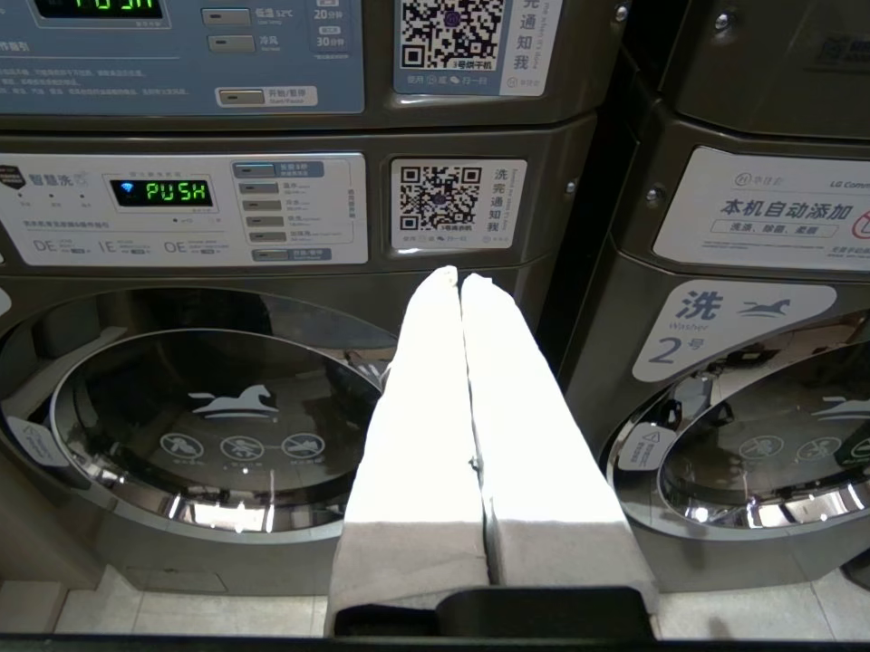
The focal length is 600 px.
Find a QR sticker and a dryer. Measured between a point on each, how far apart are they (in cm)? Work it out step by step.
QR sticker: pixel (450, 28), depth ≈ 36.4 cm
Dryer: pixel (772, 369), depth ≈ 62.8 cm
Offset in the image plane ≈ 42.8 cm
Depth offset = 62.8 - 36.4 = 26.4 cm
Distance = √(offset in the image plane² + depth offset²) = √(42.8² + 26.4²) = 50.3 cm
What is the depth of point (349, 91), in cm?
38.7
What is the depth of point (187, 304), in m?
0.545
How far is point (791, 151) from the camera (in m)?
0.427
